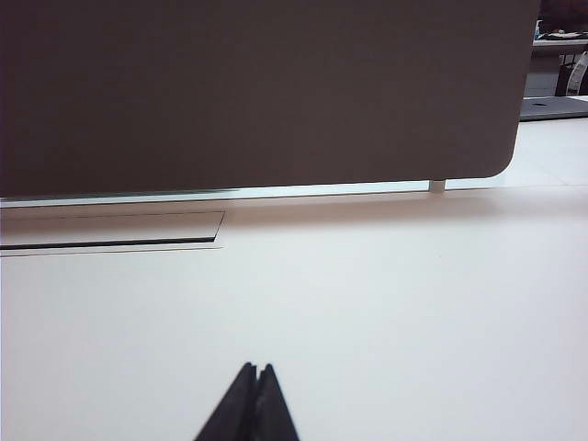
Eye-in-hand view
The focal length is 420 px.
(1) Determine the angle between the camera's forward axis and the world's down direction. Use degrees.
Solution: 65
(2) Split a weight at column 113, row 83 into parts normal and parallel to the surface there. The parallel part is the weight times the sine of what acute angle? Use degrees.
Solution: 83
